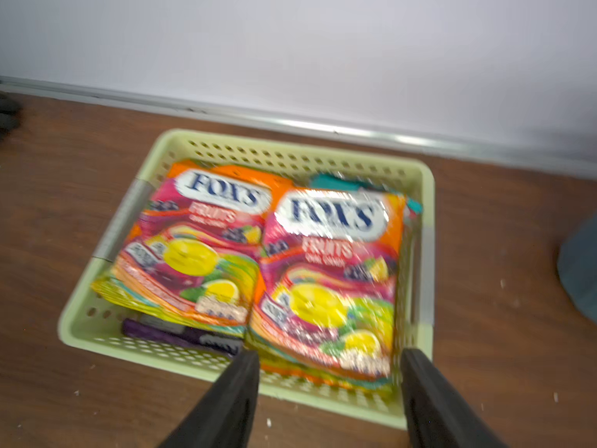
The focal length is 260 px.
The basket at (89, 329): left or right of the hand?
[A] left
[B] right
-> [A] left
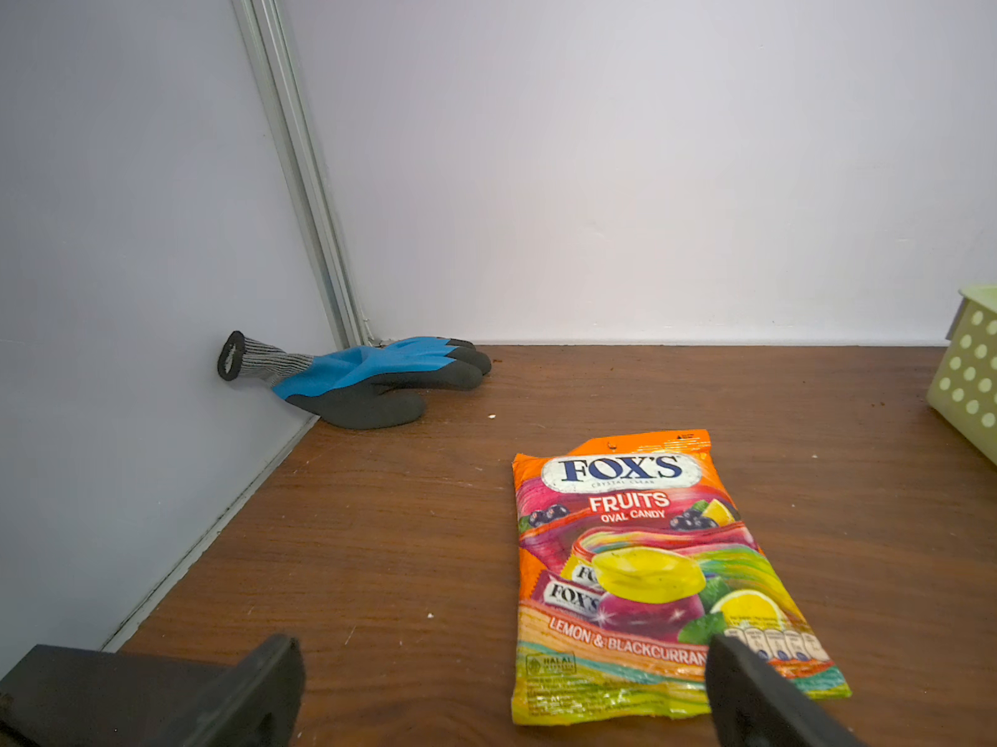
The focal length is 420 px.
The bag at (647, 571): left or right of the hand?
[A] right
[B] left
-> [A] right
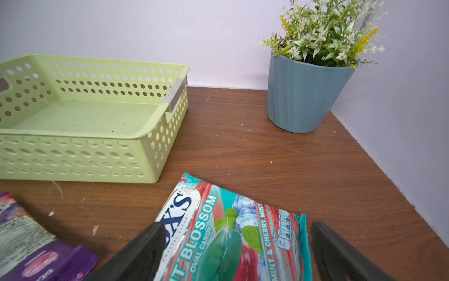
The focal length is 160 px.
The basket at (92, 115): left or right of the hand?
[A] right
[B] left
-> [B] left
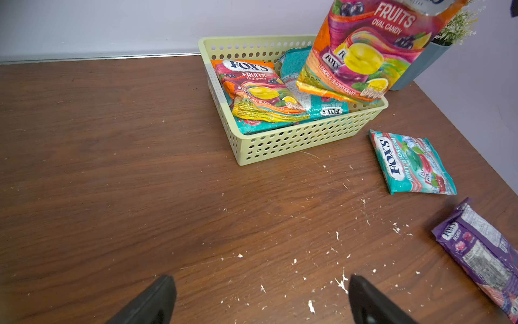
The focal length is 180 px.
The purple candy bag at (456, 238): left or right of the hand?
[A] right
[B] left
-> [A] right
